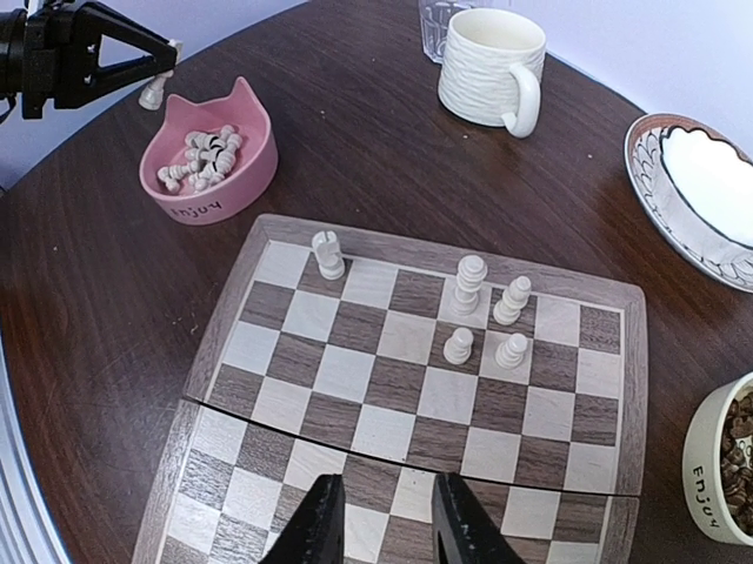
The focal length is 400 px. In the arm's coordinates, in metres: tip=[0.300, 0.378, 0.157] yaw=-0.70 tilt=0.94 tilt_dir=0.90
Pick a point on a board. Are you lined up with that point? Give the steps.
Board: pixel (354, 376)
Where the gripper would land if lowered vertically: (400, 491)
Offset right in the picture ≈ -0.025 m
Offset up in the picture ≈ 0.067 m
Picture right, in the arm's axes = (cos(yaw), sin(yaw)) = (cos(-0.70), sin(-0.70)) = (0.765, -0.644)
Picture up, in the arm's axes = (-sin(yaw), cos(yaw)) = (0.644, 0.765)
Move = offset right × picture right + offset up × picture up = -0.025 × (0.765, -0.644) + 0.067 × (0.644, 0.765) = (0.024, 0.067) m
Target = tip + move = (0.300, 0.378) + (0.024, 0.067) = (0.324, 0.445) m
Length of the move = √(0.024² + 0.067²) = 0.071 m
Lined up (within 0.02 m)? 0.071 ≥ 0.02, so no
